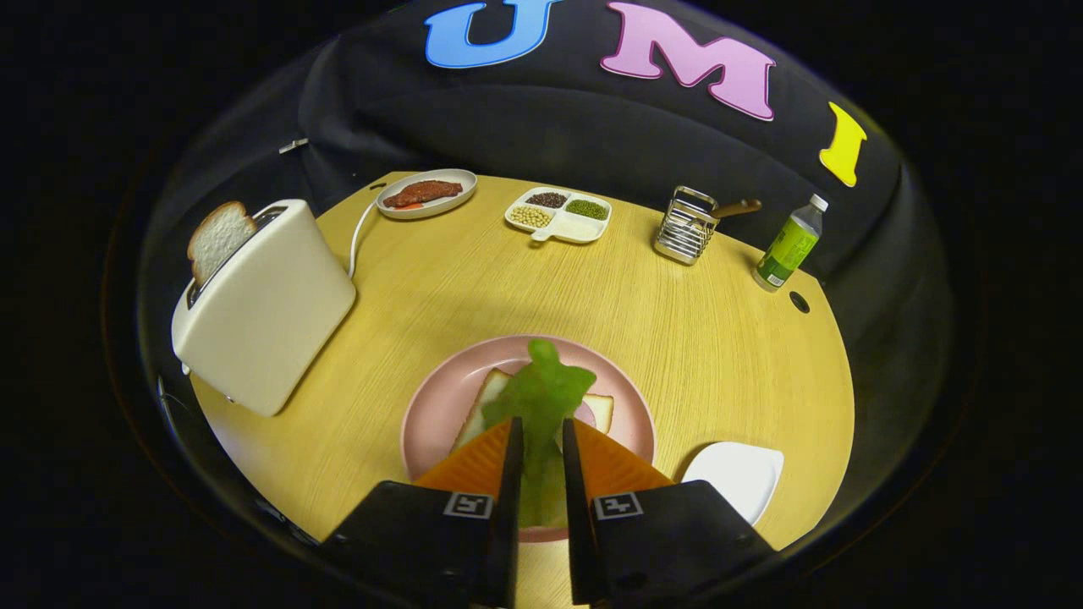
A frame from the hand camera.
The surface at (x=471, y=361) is 2.7 cm above the table.
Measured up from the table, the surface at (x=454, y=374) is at 2.6 cm.
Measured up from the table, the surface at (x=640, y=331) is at 0.0 cm.
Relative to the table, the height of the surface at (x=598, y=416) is 2.1 cm.
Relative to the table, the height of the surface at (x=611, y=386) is 1.8 cm.
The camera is 24.6 cm above the table.
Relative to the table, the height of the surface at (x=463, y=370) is 2.5 cm.
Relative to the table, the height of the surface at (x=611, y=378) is 2.3 cm.
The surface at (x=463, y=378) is 1.9 cm above the table.
